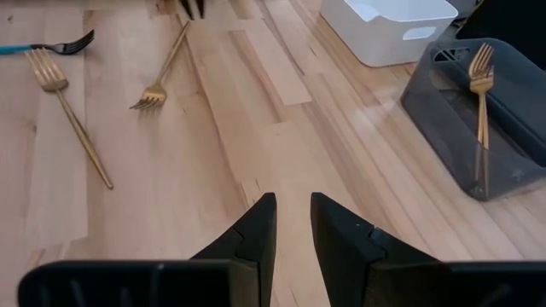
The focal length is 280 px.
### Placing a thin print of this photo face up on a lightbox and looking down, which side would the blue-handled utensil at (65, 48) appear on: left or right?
left

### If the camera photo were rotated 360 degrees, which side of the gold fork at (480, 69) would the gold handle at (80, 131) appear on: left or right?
left

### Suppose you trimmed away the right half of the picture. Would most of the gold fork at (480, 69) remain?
no

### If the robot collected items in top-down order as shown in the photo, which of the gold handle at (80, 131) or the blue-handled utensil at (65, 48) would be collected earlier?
the blue-handled utensil

